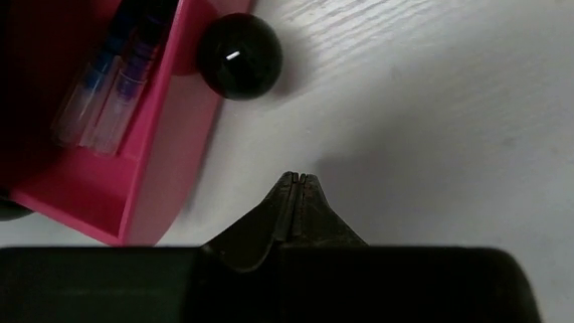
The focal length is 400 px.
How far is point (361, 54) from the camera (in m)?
0.17
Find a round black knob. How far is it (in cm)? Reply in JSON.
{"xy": [239, 58], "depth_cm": 13.0}
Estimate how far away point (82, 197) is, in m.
0.16
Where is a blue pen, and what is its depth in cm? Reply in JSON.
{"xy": [81, 107], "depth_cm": 16.7}
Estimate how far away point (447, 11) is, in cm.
15.6
